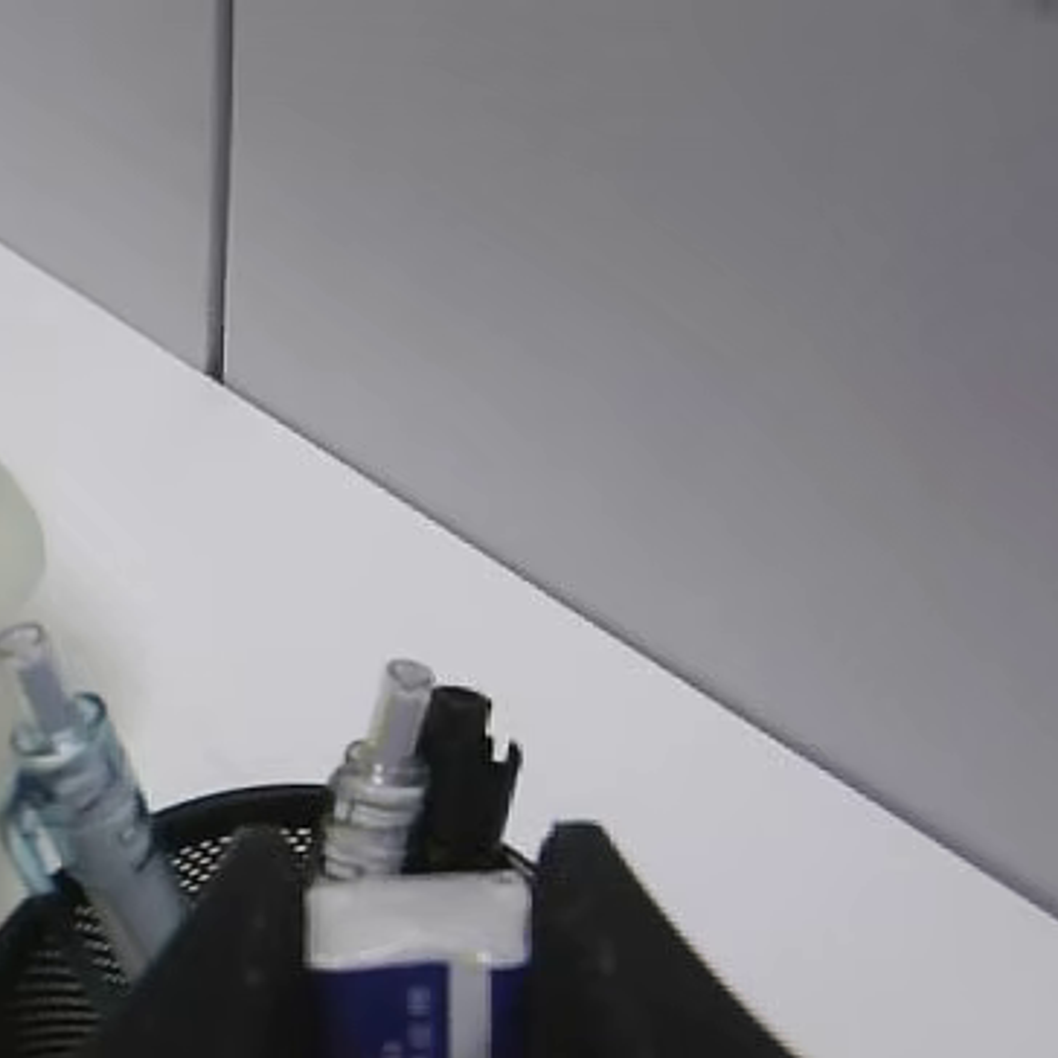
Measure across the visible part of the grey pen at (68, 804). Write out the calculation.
Physical size ≈ 1.4 cm
Edges: (2, 830), (135, 778)
Size in pixels = √((135 − 2)² + (830 − 778)²) = 143 px
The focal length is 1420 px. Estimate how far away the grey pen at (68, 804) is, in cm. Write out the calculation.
Depth = focal length × physical size / size in pixels = 1420 × 1.4 / 143 = 13.9 cm
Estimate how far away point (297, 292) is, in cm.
33.2
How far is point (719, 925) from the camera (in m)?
0.284
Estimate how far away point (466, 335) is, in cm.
30.7
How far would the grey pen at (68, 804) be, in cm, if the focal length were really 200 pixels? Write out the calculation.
Depth = focal length × physical size / size in pixels = 200 × 1.4 / 143 = 2.0 cm
